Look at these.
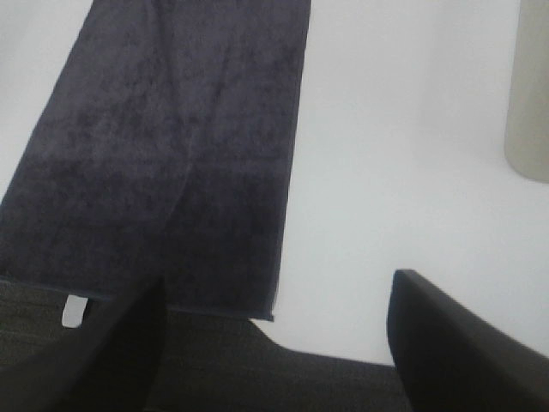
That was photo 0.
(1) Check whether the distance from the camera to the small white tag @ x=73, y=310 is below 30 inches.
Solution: yep
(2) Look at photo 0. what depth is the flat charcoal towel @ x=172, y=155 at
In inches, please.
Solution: 17.9 inches
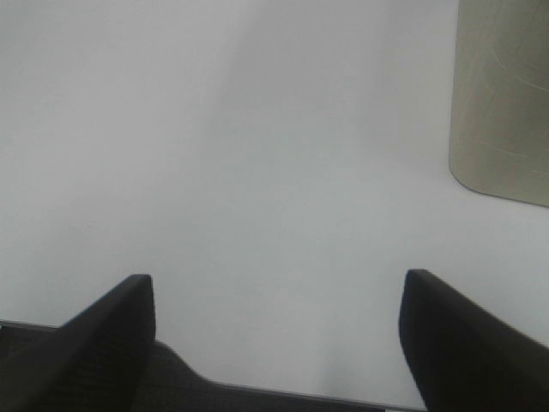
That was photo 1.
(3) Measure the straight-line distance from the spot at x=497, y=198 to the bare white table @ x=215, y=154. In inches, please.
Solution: 10.1 inches
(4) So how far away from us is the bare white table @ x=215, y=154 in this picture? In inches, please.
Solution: 15.8 inches
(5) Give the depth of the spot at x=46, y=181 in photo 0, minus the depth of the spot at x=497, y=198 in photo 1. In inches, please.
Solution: 2.9 inches
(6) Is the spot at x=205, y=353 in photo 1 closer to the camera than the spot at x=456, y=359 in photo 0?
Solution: nope
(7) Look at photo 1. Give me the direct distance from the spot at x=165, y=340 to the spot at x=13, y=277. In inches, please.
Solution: 5.2 inches
